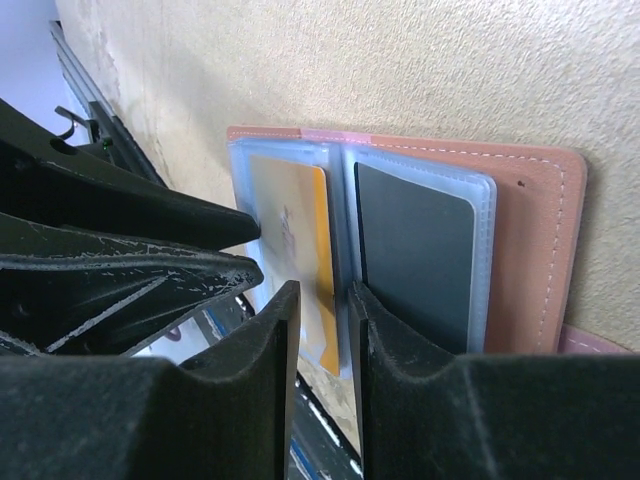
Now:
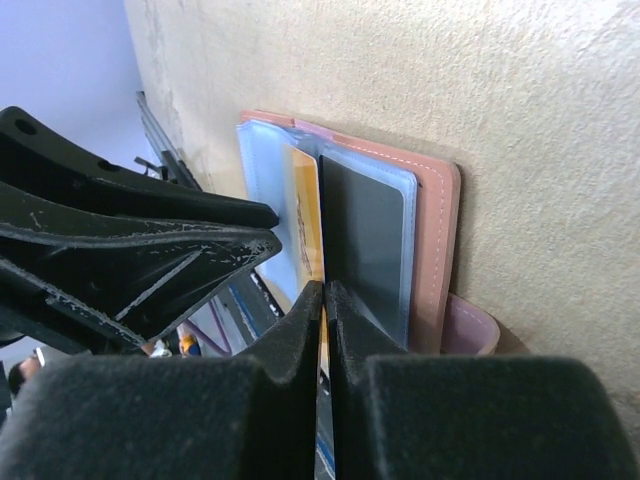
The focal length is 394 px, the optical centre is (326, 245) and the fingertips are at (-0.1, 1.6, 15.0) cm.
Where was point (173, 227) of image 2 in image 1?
[136, 248]
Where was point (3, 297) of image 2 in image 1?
out of view
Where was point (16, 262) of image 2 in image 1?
out of view
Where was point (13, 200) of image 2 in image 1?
out of view
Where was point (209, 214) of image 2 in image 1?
[180, 220]
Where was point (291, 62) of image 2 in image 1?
[299, 41]
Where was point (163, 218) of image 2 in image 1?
[124, 234]
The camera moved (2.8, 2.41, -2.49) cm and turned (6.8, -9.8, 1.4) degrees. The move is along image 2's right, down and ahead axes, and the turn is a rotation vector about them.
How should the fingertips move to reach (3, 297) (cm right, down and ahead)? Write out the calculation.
Match in image 1: out of view, so can't triangulate
Depth: about 14.9 cm
Right of the camera: about -12.4 cm
Down from the camera: about 2.0 cm
Offset = (right, down, depth) - fingertips = (-12.4, 2.0, 14.9) - (-0.1, 1.6, 15.0) = (-12.3, 0.4, -0.1) cm
Would closing now pinch that exact spot? no
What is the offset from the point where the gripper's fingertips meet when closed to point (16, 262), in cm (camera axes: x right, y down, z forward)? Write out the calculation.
Match in image 1: out of view, so can't triangulate
Depth: about 14.0 cm
Right of the camera: about -11.2 cm
Down from the camera: about 0.6 cm
Offset = (right, down, depth) - fingertips = (-11.2, 0.6, 14.0) - (-0.1, 1.6, 15.0) = (-11.1, -1.0, -1.0) cm
Would closing now pinch that exact spot? no
